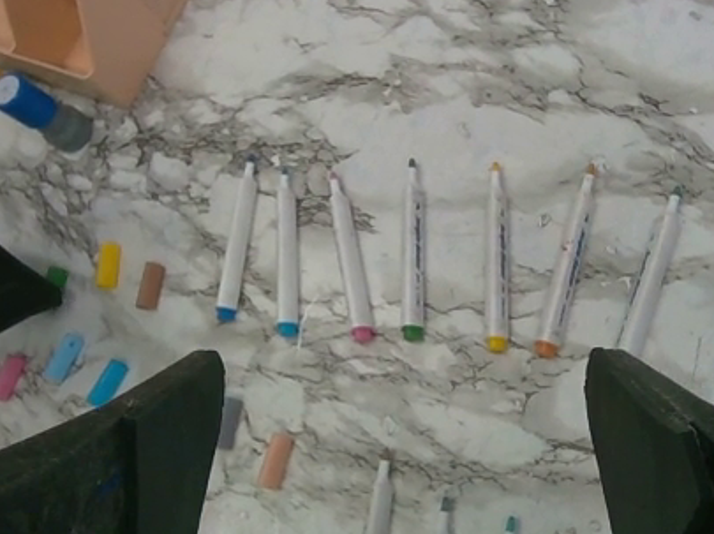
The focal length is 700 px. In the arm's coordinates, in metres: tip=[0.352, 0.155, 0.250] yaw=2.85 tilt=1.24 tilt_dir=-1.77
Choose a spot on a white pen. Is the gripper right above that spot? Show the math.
White pen: at (552, 321)
Spot straight below the gripper: (543, 456)
Error right in the image ≈ 0.011 m
Error up in the image ≈ 0.068 m
Image right, in the arm's axes = (cos(yaw), sin(yaw)) = (cos(2.85), sin(2.85)) = (-0.958, 0.287)
Image up, in the arm's axes = (-sin(yaw), cos(yaw)) = (-0.287, -0.958)
Move = error right × image right + error up × image up = 0.011 × (-0.958, 0.287) + 0.068 × (-0.287, -0.958) = (-0.030, -0.062) m
Goal = tip + move = (0.352, 0.155) + (-0.030, -0.062) = (0.322, 0.093) m
Distance to move = √((-0.030)² + (-0.062)²) = 0.069 m
Lined up (within 0.02 m)? 0.069 ≥ 0.02, so no
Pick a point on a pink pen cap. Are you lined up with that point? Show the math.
Pink pen cap: at (4, 383)
Spot straight below the gripper: (543, 456)
Error right in the image ≈ -0.359 m
Error up in the image ≈ 0.060 m
Image right, in the arm's axes = (cos(yaw), sin(yaw)) = (cos(2.85), sin(2.85)) = (-0.958, 0.287)
Image up, in the arm's axes = (-sin(yaw), cos(yaw)) = (-0.287, -0.958)
Move = error right × image right + error up × image up = -0.359 × (-0.958, 0.287) + 0.060 × (-0.287, -0.958) = (0.327, -0.161) m
Goal = tip + move = (0.352, 0.155) + (0.327, -0.161) = (0.679, -0.006) m
Distance to move = √(0.327² + (-0.161)²) = 0.364 m
Lined up (within 0.02 m)? 0.364 ≥ 0.02, so no
